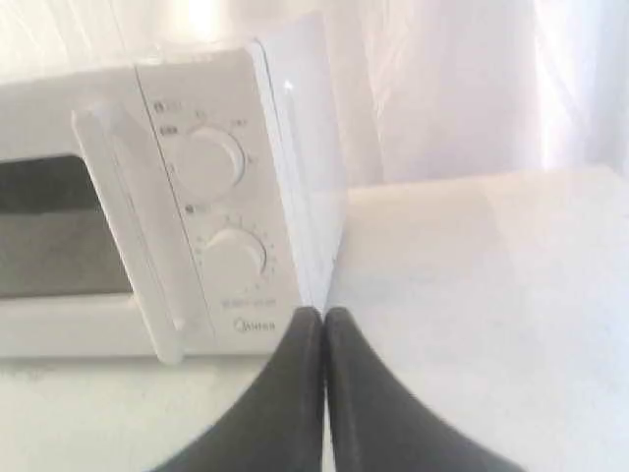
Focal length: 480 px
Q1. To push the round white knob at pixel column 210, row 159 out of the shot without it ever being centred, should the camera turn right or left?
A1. right

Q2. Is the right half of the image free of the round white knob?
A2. yes

